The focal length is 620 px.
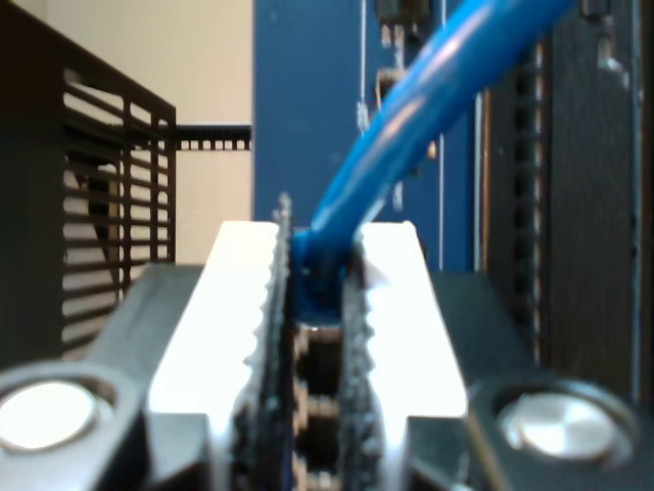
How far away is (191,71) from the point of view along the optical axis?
1.567m

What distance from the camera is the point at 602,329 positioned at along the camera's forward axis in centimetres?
11.4

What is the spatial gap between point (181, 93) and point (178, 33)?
156mm

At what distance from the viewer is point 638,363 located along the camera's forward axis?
0.114 metres

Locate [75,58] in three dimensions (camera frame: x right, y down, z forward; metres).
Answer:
(-0.155, -0.110, 0.374)

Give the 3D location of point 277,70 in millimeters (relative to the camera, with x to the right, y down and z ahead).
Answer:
(-12, -35, 128)

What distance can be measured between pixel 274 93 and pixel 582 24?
0.060 metres

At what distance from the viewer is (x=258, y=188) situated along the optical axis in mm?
127

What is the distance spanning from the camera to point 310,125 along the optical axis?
12.7cm

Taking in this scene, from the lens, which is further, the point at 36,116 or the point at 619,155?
the point at 36,116

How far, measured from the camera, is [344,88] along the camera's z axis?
12.7 centimetres

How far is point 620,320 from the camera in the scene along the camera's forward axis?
0.114 metres

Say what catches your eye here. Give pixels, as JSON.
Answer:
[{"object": "cable", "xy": [430, 102]}]

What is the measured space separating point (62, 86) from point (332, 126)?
28.9 cm

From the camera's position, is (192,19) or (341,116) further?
(192,19)

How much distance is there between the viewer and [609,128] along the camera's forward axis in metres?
0.113

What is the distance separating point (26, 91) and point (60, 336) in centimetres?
14.0

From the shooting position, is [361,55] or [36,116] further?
[36,116]
